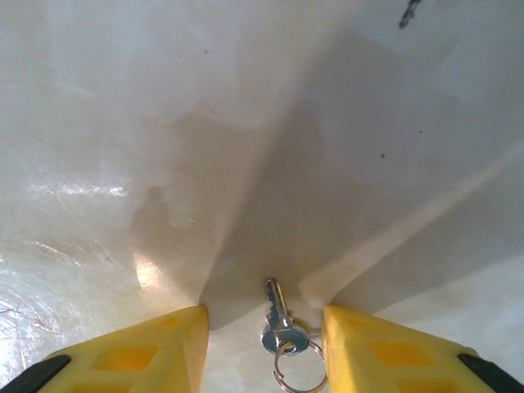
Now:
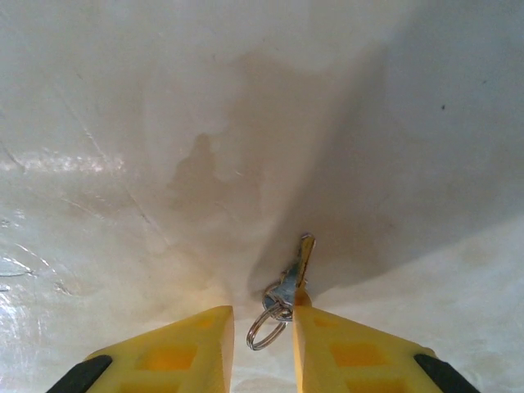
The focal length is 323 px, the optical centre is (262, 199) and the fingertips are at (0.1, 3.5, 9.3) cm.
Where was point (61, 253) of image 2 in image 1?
[38, 292]
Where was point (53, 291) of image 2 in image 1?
[33, 327]
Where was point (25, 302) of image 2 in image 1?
[9, 337]
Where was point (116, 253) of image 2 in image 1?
[88, 292]
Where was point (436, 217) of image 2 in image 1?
[396, 259]
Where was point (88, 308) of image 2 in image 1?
[66, 342]
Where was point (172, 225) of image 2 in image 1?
[136, 267]
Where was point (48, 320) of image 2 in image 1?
[31, 353]
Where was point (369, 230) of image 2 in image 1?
[329, 272]
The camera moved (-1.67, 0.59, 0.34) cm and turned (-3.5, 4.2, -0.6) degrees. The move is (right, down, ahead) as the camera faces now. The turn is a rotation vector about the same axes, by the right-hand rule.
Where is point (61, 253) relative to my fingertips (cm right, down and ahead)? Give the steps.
In image 1: (38, 292)
Lens distortion: small
Without the rotation = (38, 292) rotated by (3.5, -4.2, 0.6) degrees = (4, 273)
Parallax in x = 4 − 61 = -57 px
Pixels from centre = 4 − 262 = -258 px
Depth = (focal length × move right − pixels from centre × move ahead) / parallax = (323 × (-1.67) − (-258) × 0.34) / (-57) = (-539.41 − (-87.72)) / (-57) = -451.69 / (-57) = 7.9 cm
Right of the camera = (x − centre x) × depth / focal length = (61 − 262) × 7.9 / 323 = -4.9 cm
Down from the camera = (y − centre y) × depth / focal length = (253 − 199) × 7.9 / 323 = 1.3 cm
From the fingertips = (right, down, depth) − fingertips = (-4.9, 1.3, 7.9) − (0.1, 3.5, 9.3) = (-5.0, -2.2, -1.4) cm
If I closed now, would that point be between the fingertips? no
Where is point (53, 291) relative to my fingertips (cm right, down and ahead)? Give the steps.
In image 1: (33, 327)
Lens distortion: small
Without the rotation = (33, 327) rotated by (3.5, -4.2, 0.6) degrees = (0, 309)
Parallax in x = 0 − 53 = -53 px
Pixels from centre = 0 − 262 = -262 px
Depth = (focal length × move right − pixels from centre × move ahead) / parallax = (323 × (-1.67) − (-262) × 0.34) / (-53) = (-539.41 − (-89.08)) / (-53) = -450.33 / (-53) = 8.5 cm
Right of the camera = (x − centre x) × depth / focal length = (53 − 262) × 8.5 / 323 = -5.5 cm
Down from the camera = (y − centre y) × depth / focal length = (291 − 199) × 8.5 / 323 = 2.4 cm
From the fingertips = (right, down, depth) − fingertips = (-5.5, 2.4, 8.5) − (0.1, 3.5, 9.3) = (-5.6, -1.1, -0.8) cm
If I closed now, would that point be between the fingertips? no
